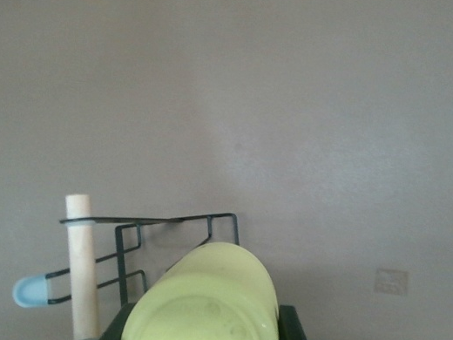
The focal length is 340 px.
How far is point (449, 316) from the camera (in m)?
0.310
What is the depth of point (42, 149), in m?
0.392
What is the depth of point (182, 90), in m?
0.371
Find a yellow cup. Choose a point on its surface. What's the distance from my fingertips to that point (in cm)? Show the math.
Where the fingertips would meet: at (211, 320), depth: about 16.4 cm
Yellow cup: at (199, 337), depth: about 11.7 cm
Forward = object depth - fingertip depth = 11.7 - 16.4 = -4.7 cm
Right of the fingertips: about -0.1 cm
Down from the fingertips: about -1.1 cm
Distance = sqrt(forward^2 + right^2 + down^2) = sqrt((-4.7)^2 + (-0.1)^2 + (-1.1)^2) = 4.8 cm
